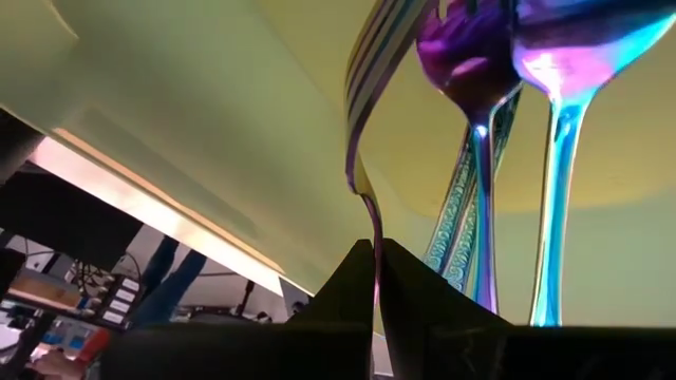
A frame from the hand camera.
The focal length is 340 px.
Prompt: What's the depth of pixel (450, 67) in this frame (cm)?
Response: 7.8 cm

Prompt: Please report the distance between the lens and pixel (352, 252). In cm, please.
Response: 9.2 cm

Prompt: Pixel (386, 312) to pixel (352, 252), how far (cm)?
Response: 1.8 cm

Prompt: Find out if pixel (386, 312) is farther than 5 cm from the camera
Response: Yes

